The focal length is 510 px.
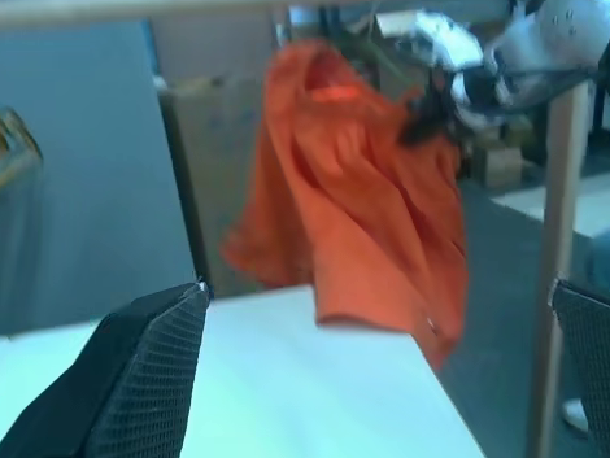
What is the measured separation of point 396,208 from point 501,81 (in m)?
0.157

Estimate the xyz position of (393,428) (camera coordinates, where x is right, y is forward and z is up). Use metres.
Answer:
(0.063, 0.353, -0.142)

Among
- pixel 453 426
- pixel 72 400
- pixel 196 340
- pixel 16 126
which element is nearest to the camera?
pixel 72 400

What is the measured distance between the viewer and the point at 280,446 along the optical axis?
0.353 m

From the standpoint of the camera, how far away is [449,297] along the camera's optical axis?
1.762 feet

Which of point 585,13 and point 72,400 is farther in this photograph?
point 585,13

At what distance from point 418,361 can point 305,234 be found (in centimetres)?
19.3

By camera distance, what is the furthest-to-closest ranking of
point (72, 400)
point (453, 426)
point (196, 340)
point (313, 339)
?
point (313, 339)
point (453, 426)
point (196, 340)
point (72, 400)

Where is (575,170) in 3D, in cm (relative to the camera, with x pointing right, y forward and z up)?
(34.6, 63.6, 7.5)

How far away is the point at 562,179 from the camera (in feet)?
2.111

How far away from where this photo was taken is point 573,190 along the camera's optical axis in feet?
2.111

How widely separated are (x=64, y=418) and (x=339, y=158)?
492 mm

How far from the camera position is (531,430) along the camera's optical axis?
30.42 inches

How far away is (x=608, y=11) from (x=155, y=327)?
1.343ft

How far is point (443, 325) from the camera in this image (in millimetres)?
514

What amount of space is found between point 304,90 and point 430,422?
1.196 feet

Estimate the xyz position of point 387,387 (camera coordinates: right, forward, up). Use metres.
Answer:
(0.065, 0.396, -0.125)

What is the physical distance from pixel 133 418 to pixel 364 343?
1.325 ft

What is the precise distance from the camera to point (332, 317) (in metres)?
0.506

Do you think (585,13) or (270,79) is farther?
(270,79)

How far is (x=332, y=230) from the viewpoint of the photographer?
21.00 inches

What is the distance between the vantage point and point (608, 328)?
0.081 metres

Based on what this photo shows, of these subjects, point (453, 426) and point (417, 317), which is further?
point (417, 317)
